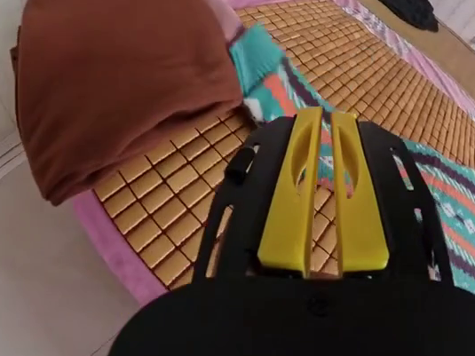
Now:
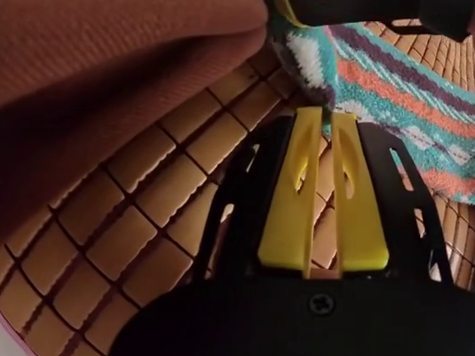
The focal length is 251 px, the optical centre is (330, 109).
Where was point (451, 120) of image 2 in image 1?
hidden
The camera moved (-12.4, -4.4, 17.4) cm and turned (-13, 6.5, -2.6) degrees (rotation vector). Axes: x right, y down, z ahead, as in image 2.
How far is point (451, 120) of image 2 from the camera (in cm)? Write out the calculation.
Match in image 1: hidden, so can't triangulate
Depth ≈ 30.3 cm
